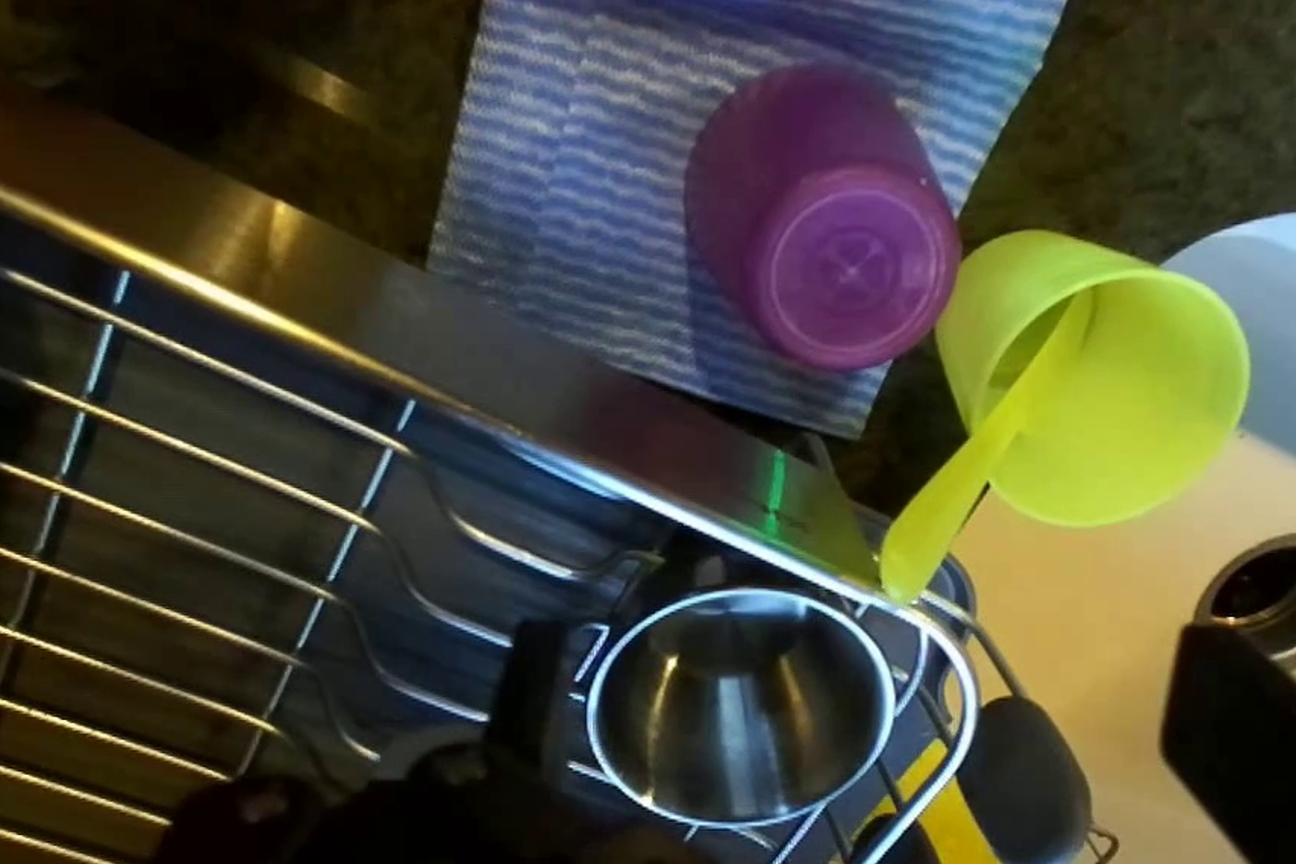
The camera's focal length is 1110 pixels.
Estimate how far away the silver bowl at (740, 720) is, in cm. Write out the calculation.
Physical span ~ 9.1 cm
Edge pixels: (584, 707), (893, 707)
Span in the image = 893 - 584 = 309 px
Distance from the camera = focal length * physical span / span in the image = 1110 * 9.1 / 309 = 32.7 cm
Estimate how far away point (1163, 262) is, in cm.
37.5
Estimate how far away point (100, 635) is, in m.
0.381
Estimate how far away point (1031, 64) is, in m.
0.326
